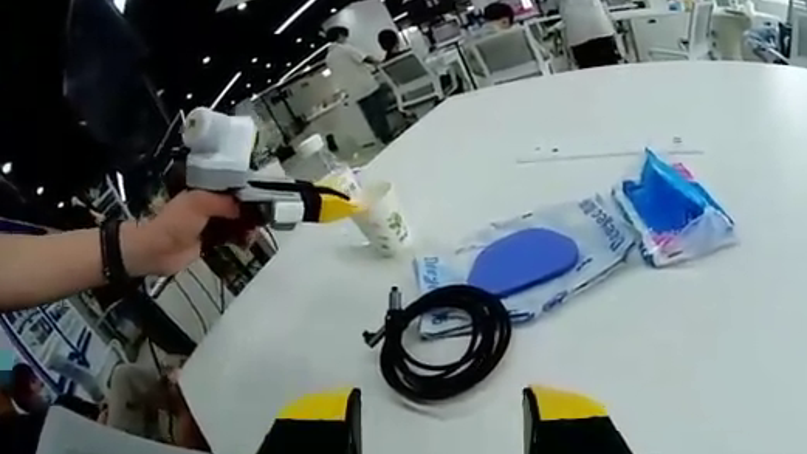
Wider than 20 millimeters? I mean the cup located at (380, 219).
Yes.
